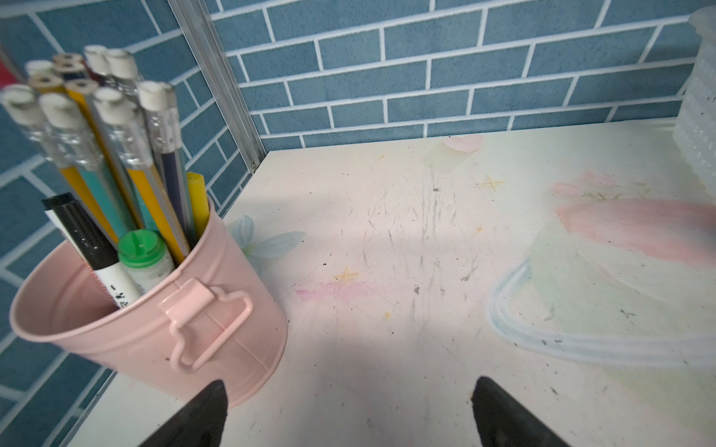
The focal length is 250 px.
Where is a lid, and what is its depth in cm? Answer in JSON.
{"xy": [140, 246], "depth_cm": 10.0}
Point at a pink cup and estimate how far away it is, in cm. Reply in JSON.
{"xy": [205, 329], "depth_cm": 12.7}
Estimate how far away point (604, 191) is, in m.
0.258
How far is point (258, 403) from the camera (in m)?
0.179
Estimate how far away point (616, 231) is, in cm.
22.4
